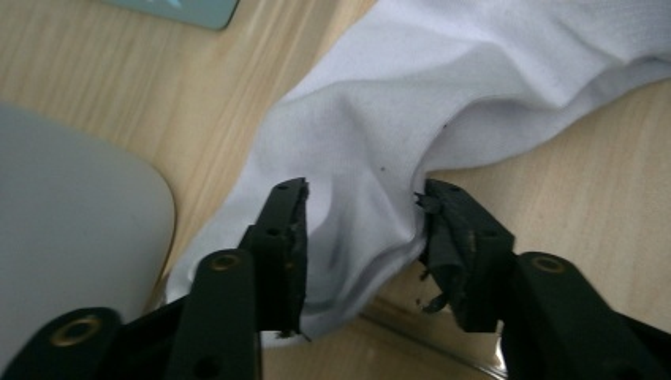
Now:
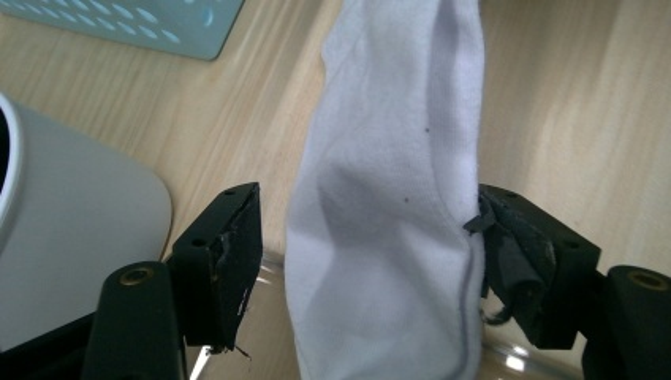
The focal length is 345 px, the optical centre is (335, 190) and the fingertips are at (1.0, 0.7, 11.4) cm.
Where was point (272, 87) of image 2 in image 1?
[295, 65]
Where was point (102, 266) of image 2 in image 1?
[95, 272]
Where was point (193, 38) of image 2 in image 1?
[198, 3]
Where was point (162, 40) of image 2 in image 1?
[160, 4]
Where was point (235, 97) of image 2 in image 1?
[248, 76]
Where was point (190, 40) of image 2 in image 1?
[194, 5]
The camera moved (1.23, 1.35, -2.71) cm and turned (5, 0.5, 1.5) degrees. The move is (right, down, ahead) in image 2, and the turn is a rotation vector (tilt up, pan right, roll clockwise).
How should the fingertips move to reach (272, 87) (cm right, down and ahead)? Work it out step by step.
In image 1: (295, 65)
Lens distortion: small
With the camera's turn undone = (295, 65) rotated by (-5, -0.5, -1.5) degrees = (290, 99)
Shift in x = 290 - 272 = 18 px
Pixels from centre = 290 - 335 = -45 px
Depth = (focal length * move right - pixels from centre * move ahead) / shift = (345 * 1.23 - (-45) * (-2.71)) / 18 = (424.35 - 121.95) / 18 = 302.4 / 18 = 16.8 cm
Right of the camera = (x - centre x) * depth / focal length = (272 - 335) * 16.8 / 345 = -3.1 cm
Down from the camera = (y - centre y) * depth / focal length = (87 - 190) * 16.8 / 345 = -5.0 cm
From the fingertips = (right, down, depth) - fingertips = (-3.1, -5.0, 16.8) - (1.0, 0.7, 11.4) = (-4.1, -5.7, 5.4) cm
Between the fingers? no
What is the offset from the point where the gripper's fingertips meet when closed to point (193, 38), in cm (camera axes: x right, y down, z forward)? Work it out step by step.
In image 1: (198, 3)
Lens distortion: small
With the camera's turn undone = (198, 3) rotated by (-5, -0.5, -1.5) degrees = (196, 43)
Shift in y = 43 - 38 = 5 px, too small to triangulate
Estimated depth ~ 16.9 cm
Right of the camera = (x - centre x) * depth / focal length = (193 - 335) * 16.9 / 345 = -7.0 cm
Down from the camera = (y - centre y) * depth / focal length = (38 - 190) * 16.9 / 345 = -7.4 cm
From the fingertips = (right, down, depth) - fingertips = (-7.0, -7.4, 16.9) - (1.0, 0.7, 11.4) = (-8.0, -8.1, 5.5) cm
Between the fingers? no
